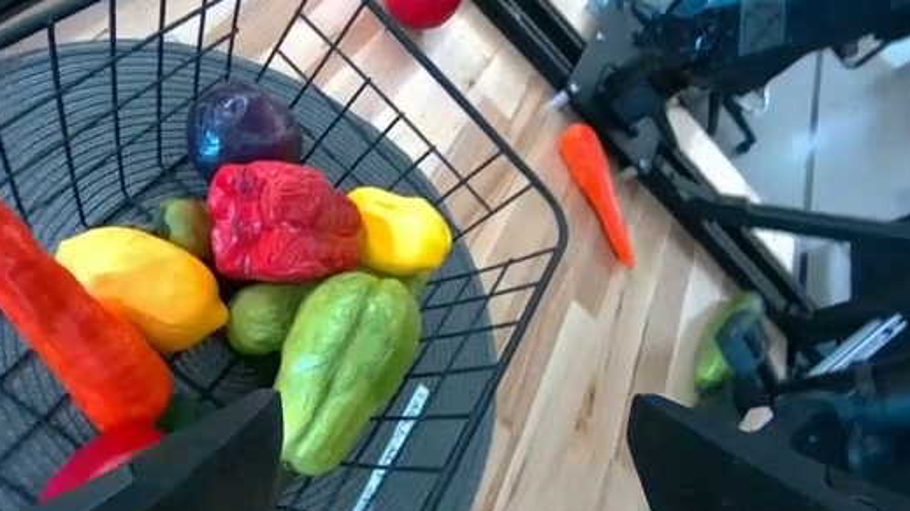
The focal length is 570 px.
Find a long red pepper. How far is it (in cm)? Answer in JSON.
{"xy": [18, 280], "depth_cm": 20.5}
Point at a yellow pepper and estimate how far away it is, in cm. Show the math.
Position in the image: (151, 287)
Opposite edges: (88, 231), (211, 332)
Apparent size = √((211 - 88)² + (332 - 231)²) = 159 px
Actual size ≈ 7.2 cm
Distance = focal length · actual size / apparent size = 570 · 7.2 / 159 = 25.8 cm
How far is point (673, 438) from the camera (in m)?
0.09
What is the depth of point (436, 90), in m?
0.48
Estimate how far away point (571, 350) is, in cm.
47.6
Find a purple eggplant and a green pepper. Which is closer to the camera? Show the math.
Purple eggplant: at (246, 129), depth ≈ 30.5 cm
Green pepper: at (343, 359), depth ≈ 25.9 cm
Comparison: 25.9 < 30.5
Closer to the camera: green pepper
